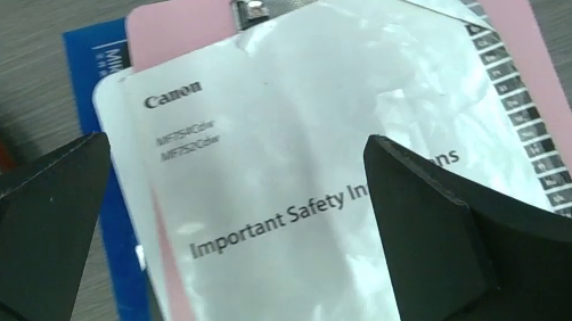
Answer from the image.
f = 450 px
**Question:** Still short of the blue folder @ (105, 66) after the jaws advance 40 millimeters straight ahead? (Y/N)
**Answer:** Y

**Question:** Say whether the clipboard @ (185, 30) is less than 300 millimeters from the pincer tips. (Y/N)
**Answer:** Y

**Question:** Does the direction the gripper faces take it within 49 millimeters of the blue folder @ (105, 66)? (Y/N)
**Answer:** N

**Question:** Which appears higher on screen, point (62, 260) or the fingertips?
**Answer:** the fingertips

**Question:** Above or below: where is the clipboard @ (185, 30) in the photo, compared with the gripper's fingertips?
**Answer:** above

